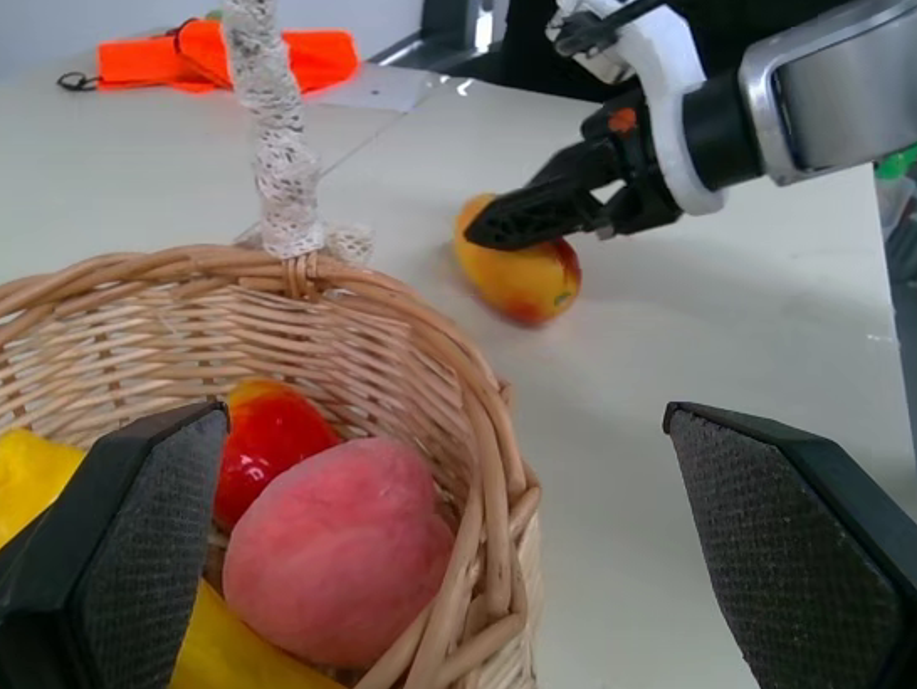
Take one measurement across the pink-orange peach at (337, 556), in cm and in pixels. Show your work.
Real size ≈ 6.6 cm
Opposite edges: (268, 639), (421, 456)
Apparent size = √((421 - 268)² + (639 - 456)²) = 239 px
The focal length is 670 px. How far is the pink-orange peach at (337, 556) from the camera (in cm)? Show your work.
Depth = focal length · real size / apparent size = 670 · 6.6 / 239 = 18.5 cm
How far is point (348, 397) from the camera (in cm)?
24.0
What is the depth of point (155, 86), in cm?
66.5
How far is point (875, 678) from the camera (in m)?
0.061
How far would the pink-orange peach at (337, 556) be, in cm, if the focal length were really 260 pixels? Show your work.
Depth = focal length · real size / apparent size = 260 · 6.6 / 239 = 7.2 cm
